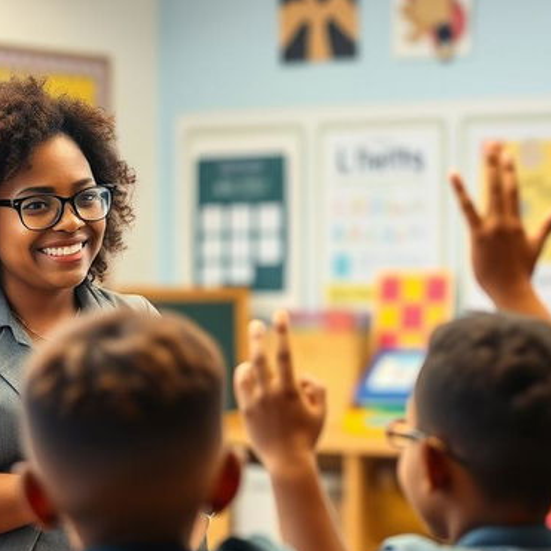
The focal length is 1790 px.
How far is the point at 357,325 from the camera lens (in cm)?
624

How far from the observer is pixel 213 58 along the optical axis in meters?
6.67

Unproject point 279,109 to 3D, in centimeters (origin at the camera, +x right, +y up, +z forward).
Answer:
(2, 61, 654)

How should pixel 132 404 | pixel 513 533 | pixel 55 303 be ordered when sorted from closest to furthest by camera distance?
pixel 132 404 → pixel 513 533 → pixel 55 303

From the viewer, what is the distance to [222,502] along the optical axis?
1.58 m

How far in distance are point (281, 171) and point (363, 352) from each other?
0.80 metres

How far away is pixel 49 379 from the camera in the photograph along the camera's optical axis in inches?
59.2

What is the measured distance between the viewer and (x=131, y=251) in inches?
263

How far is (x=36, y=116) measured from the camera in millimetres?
2548

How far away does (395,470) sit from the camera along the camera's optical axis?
18.9 feet

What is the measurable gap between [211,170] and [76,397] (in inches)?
206

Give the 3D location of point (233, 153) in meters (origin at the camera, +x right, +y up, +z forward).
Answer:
(-0.15, 0.45, 6.64)

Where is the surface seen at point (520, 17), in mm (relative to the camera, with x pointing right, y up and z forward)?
(831, 876, 6062)

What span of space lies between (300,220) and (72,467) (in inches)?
200

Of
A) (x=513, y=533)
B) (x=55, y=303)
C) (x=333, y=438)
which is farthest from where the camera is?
(x=333, y=438)

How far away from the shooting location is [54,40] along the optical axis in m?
6.35

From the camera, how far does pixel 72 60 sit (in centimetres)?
640

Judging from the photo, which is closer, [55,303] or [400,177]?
[55,303]

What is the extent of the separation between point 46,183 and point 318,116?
4002mm

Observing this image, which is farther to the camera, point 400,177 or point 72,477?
point 400,177

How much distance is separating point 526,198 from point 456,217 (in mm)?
292

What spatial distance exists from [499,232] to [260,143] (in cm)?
460

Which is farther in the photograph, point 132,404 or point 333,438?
point 333,438
